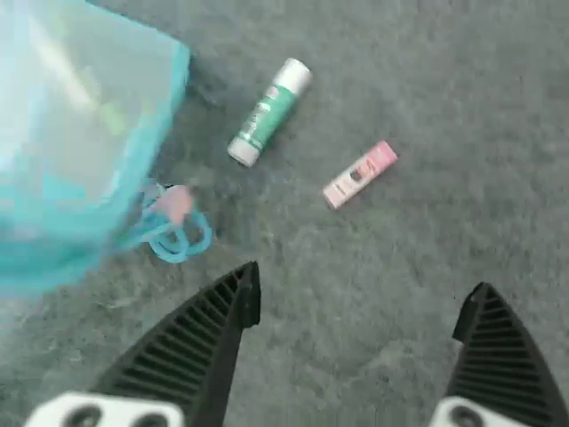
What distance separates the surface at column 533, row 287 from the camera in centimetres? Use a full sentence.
Measured from the camera, the surface at column 533, row 287 is 30.7 centimeters away.
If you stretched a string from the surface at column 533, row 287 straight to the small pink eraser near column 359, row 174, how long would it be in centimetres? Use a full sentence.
distance from the surface at column 533, row 287 to the small pink eraser near column 359, row 174 is roughly 15.9 centimeters
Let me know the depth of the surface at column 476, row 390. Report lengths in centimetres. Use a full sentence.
Seen from the camera, the surface at column 476, row 390 lies at a depth of 8.2 centimeters.
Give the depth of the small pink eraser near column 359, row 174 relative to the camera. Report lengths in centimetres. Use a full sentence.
From the viewpoint of this photo, the small pink eraser near column 359, row 174 is 29.9 centimeters away.
